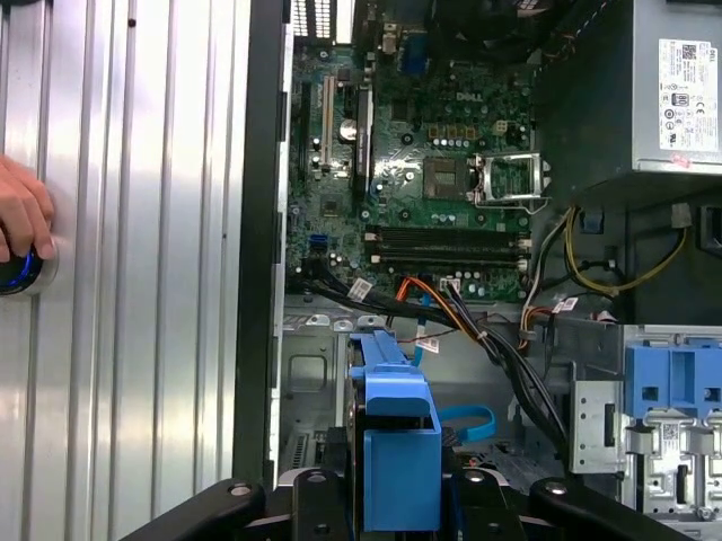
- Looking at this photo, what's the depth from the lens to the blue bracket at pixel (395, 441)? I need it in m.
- The camera is 0.121m from the blue bracket at pixel (395, 441).
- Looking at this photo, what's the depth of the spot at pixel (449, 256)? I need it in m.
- The camera is 0.426m from the spot at pixel (449, 256).
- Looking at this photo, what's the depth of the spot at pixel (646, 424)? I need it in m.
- The camera is 0.294m from the spot at pixel (646, 424).
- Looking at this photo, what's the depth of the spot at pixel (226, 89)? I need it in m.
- The camera is 0.448m from the spot at pixel (226, 89).
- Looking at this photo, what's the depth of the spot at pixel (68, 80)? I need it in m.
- The camera is 0.439m from the spot at pixel (68, 80).
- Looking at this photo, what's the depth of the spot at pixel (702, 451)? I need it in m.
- The camera is 0.294m from the spot at pixel (702, 451).
